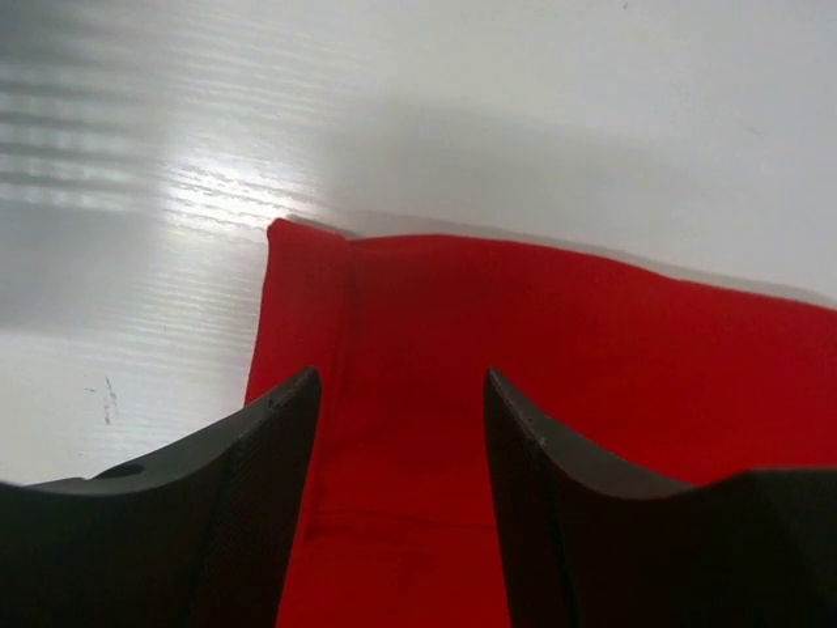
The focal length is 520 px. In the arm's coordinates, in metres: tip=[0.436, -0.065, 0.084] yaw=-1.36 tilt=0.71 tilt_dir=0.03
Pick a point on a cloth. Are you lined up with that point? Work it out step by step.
Cloth: at (704, 382)
Spot straight below the gripper: (379, 328)
Offset right in the image ≈ 0.155 m
Offset up in the image ≈ -0.029 m
Image right, in the arm's axes = (cos(yaw), sin(yaw)) = (cos(-1.36), sin(-1.36)) = (0.209, -0.978)
Image up, in the arm's axes = (-sin(yaw), cos(yaw)) = (0.978, 0.209)
Move = offset right × image right + offset up × image up = 0.155 × (0.209, -0.978) + (-0.029) × (0.978, 0.209) = (0.004, -0.158) m
Target = tip + move = (0.436, -0.065) + (0.004, -0.158) = (0.440, -0.223) m
Distance to move = √(0.004² + (-0.158)²) = 0.158 m
Lined up (within 0.02 m)? 0.158 ≥ 0.02, so no
